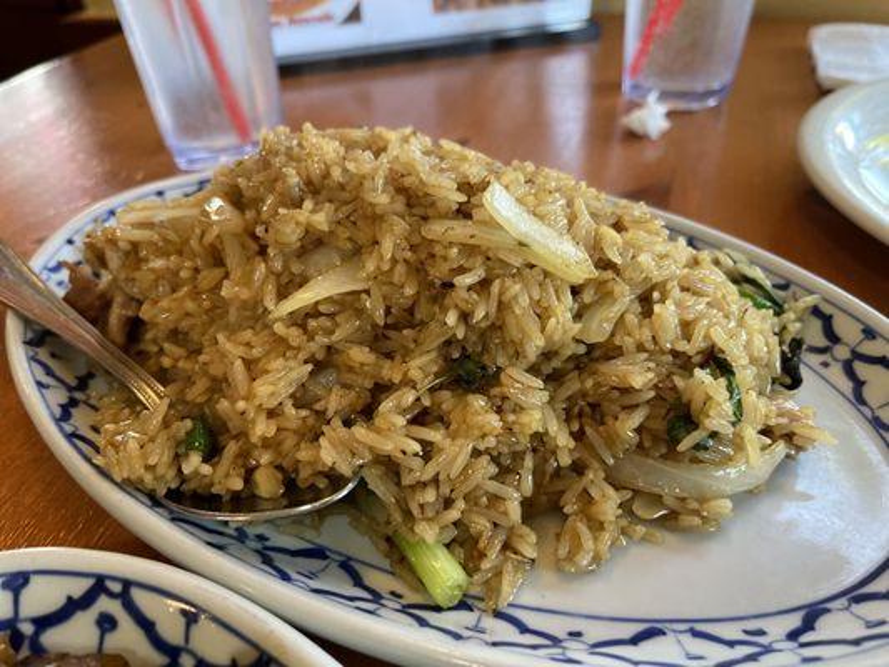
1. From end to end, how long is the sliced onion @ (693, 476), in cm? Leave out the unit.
5.1
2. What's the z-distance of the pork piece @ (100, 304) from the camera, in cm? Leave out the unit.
41.5
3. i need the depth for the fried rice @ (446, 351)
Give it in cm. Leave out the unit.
36.4
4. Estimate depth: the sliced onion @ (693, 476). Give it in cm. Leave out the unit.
36.8
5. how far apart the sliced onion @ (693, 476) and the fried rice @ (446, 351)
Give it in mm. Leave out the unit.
85
